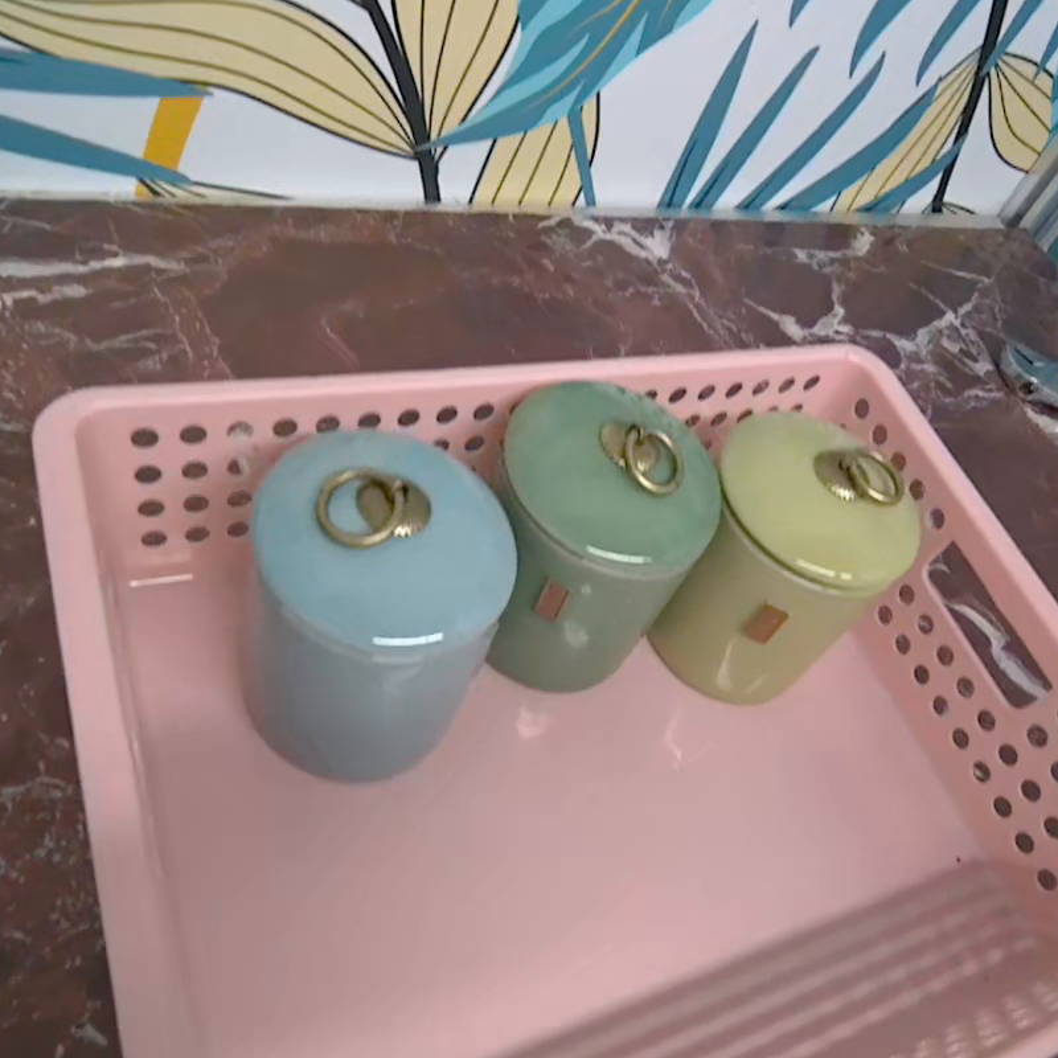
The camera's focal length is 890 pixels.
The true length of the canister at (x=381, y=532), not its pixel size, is 11 centimetres.
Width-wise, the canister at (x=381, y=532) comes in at 7 centimetres.
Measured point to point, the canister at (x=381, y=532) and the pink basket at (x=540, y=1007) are 15 centimetres apart.
